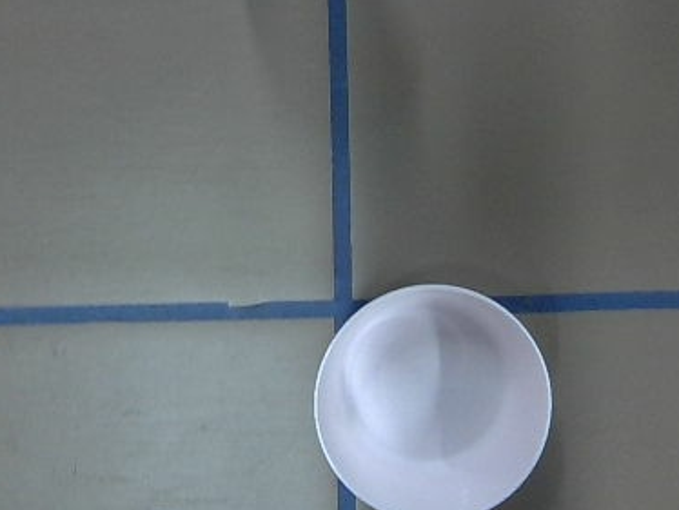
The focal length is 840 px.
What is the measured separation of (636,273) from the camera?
18.12 inches

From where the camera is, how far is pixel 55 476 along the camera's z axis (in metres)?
0.48

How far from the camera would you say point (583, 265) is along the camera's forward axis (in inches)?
18.13

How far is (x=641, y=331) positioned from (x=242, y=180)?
0.772 ft

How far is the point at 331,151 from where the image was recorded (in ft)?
1.50

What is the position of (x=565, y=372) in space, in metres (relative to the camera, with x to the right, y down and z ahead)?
(0.125, 0.065, 0.466)

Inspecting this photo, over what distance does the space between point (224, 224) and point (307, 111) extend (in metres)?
0.08

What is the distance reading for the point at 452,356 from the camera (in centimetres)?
46.2

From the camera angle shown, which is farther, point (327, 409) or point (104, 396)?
point (104, 396)

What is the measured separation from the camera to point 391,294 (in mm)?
421

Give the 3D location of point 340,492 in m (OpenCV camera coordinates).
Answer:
(0.001, 0.133, 0.475)

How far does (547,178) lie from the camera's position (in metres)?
0.46

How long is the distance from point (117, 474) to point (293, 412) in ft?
0.34

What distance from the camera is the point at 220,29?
0.45 metres

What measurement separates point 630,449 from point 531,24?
241 mm

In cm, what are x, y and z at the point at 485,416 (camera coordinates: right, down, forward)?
(8.0, 8.8, 46.1)

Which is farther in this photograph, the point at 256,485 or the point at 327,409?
the point at 256,485

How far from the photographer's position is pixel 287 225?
46.2 centimetres

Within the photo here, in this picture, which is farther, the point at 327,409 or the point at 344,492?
the point at 344,492

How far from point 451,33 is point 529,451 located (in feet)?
0.73

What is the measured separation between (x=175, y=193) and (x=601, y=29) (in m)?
0.25
